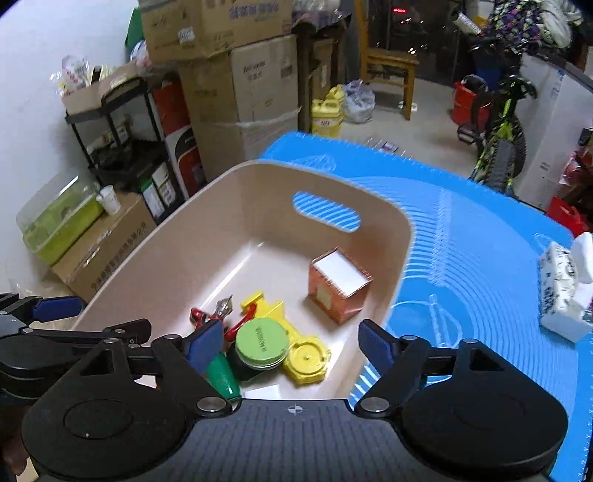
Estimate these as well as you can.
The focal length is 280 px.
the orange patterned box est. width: 0.073 meters
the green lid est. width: 0.047 meters
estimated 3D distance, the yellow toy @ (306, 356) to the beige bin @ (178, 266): 0.157 meters
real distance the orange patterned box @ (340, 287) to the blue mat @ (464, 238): 0.250 meters
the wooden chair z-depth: 1.338 meters
